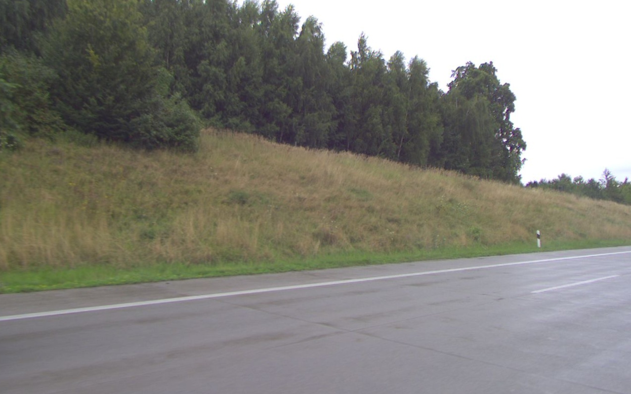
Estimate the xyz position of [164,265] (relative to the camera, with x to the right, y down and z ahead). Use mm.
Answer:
(-4135, 1815, 13121)

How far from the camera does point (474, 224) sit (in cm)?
3268

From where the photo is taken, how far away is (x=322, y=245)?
71.1ft

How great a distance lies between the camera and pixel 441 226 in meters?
29.8

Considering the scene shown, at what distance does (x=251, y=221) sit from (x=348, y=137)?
31.9m

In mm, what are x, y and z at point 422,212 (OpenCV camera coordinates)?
(6679, 930, 31306)

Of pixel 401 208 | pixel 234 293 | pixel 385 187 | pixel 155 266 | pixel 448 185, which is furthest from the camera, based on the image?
pixel 448 185

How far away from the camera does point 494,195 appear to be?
147ft

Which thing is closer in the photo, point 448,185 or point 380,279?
point 380,279

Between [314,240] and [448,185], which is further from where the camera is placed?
[448,185]

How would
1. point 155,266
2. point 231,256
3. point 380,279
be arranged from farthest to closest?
point 231,256, point 155,266, point 380,279

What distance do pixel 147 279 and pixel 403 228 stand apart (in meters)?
17.5

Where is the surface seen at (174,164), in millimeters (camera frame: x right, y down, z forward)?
(-7011, -1581, 24037)

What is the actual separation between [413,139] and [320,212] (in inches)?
1453

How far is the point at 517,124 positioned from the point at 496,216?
1851 inches

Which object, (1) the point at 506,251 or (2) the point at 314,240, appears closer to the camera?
(2) the point at 314,240

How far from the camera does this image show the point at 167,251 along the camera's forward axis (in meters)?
16.0

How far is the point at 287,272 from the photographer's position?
14.1 meters

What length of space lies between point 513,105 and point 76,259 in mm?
73670

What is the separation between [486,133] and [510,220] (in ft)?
112

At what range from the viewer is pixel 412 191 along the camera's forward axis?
33549 millimetres

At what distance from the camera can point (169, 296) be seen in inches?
369

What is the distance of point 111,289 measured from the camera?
33.5ft
